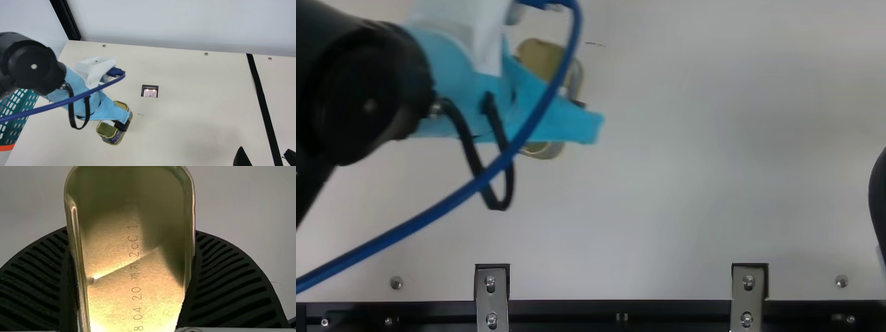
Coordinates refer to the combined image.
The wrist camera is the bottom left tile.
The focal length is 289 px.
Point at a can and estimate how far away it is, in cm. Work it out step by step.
Pixel: (130, 264)
Opposite edges: (75, 262), (194, 252)
Size in pixels = √((194 - 75)² + (262 - 252)²) = 119 px
True size ≈ 4.5 cm
Distance = focal length · true size / size in pixels = 289 · 4.5 / 119 = 10.9 cm
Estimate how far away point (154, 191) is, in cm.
10.4
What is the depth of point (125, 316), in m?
0.12
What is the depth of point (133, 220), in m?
0.11
